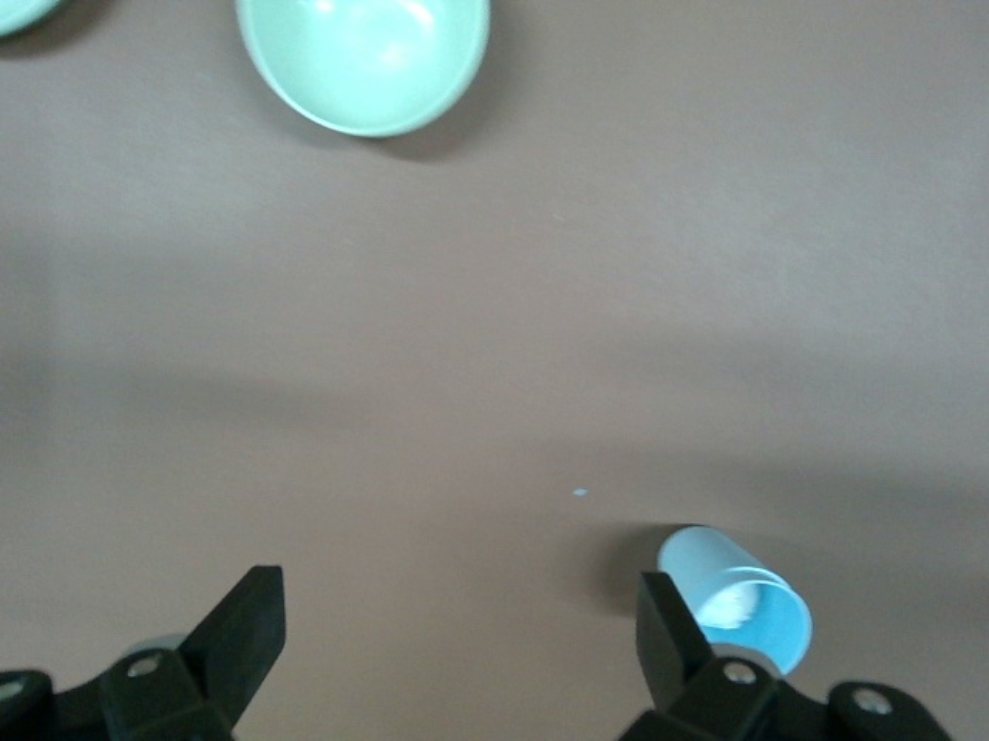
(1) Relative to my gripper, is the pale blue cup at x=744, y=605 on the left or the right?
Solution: It's right for the pale blue cup at x=744, y=605.
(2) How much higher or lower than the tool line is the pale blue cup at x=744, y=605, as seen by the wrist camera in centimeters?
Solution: Move 12.3 centimetres down.
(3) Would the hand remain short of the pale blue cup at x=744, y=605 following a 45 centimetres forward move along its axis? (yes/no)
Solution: no
